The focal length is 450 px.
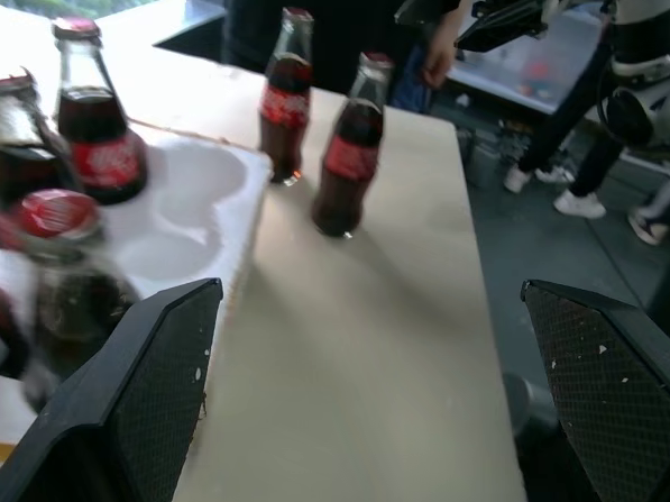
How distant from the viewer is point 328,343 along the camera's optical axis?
348 millimetres

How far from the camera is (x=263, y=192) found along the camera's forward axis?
0.317 m

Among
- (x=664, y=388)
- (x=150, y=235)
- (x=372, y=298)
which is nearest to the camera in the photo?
(x=664, y=388)

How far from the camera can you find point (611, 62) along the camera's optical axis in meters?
0.400

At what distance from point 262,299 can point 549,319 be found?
29.5cm

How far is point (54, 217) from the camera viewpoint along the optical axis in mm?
150

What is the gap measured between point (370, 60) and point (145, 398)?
13.82 inches

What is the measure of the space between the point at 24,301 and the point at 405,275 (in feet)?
1.016

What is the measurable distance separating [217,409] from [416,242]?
0.898ft

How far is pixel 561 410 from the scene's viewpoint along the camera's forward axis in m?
0.085

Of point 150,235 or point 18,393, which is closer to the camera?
point 18,393

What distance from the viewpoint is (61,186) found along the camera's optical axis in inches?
9.35

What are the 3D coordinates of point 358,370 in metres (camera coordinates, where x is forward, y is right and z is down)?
(0.335, 0.018, 0.091)

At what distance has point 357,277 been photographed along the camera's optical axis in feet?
1.357

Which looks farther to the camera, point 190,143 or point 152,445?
point 190,143

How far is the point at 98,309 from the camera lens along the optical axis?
171 mm

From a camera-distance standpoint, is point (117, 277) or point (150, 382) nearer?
point (150, 382)

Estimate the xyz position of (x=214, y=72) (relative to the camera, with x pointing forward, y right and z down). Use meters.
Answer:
(0.684, -0.185, -0.276)

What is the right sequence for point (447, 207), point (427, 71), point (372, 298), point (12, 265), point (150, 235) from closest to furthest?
point (12, 265) → point (150, 235) → point (372, 298) → point (447, 207) → point (427, 71)

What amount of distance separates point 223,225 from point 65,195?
12.8 cm

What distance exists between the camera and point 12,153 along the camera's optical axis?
0.216 m

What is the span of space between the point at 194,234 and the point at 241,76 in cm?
47.8

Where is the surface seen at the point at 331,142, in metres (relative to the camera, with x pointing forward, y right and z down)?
(0.403, -0.003, -0.099)
